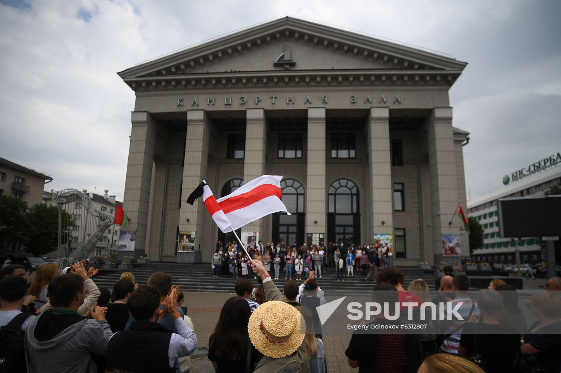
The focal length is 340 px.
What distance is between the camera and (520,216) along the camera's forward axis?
12328 mm

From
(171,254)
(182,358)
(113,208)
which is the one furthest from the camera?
(113,208)

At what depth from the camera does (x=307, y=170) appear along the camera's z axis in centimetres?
2647

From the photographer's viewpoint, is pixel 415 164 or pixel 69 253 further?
pixel 415 164

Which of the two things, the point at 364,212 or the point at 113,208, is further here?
the point at 113,208

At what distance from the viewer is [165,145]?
106ft

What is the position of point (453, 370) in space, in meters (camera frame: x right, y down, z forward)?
(0.73, 0.78, 1.46)

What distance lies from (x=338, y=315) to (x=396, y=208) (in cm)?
1964

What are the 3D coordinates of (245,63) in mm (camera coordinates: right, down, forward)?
(-2867, -10141, 28531)

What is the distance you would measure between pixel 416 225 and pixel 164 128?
24014mm

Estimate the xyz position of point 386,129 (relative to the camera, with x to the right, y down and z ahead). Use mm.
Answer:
(8144, -4356, 26406)

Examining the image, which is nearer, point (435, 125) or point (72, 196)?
point (72, 196)

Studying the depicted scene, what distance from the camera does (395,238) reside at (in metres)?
29.6

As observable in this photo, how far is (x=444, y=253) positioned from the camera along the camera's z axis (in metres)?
24.0

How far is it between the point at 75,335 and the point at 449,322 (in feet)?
14.4

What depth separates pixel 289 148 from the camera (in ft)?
105

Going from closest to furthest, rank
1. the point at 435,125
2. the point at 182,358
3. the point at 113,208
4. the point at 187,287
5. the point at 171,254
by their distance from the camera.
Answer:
the point at 182,358 → the point at 187,287 → the point at 435,125 → the point at 171,254 → the point at 113,208

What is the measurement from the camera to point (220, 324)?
318 centimetres

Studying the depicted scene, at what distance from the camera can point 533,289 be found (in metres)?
19.5

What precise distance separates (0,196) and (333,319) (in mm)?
51679

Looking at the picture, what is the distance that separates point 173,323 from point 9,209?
53735 mm

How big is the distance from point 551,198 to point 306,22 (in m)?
21.8

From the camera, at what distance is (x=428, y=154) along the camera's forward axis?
30156 millimetres
